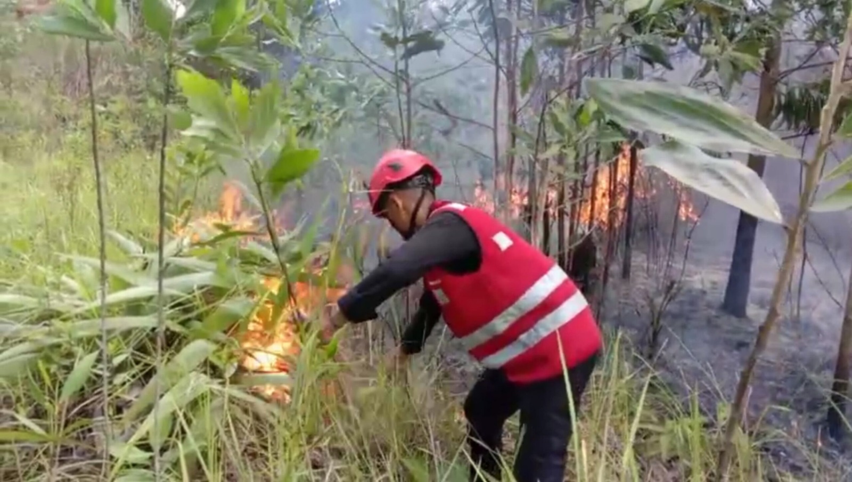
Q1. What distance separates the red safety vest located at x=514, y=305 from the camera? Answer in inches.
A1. Looks like 157.1in.

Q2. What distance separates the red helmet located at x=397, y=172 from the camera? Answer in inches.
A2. Looks like 158.9in.

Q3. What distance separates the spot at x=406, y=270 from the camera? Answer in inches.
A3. Looks like 148.2in.

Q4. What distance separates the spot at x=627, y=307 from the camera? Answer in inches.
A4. Looks like 215.6in.

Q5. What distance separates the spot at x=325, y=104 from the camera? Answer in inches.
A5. Looks like 207.0in.

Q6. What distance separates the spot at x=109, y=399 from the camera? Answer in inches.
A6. Looks like 155.7in.

